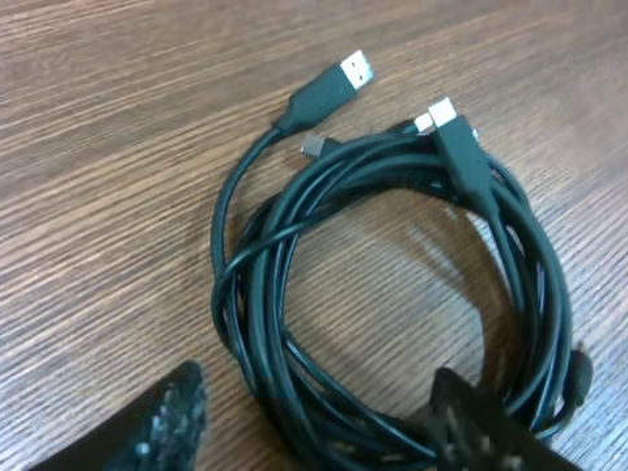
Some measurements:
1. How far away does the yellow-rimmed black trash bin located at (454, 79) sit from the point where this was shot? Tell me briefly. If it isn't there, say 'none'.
none
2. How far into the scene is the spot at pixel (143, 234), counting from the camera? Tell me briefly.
About 136 millimeters.
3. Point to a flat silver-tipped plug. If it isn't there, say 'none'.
(353, 66)
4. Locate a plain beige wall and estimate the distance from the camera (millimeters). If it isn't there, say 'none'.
none
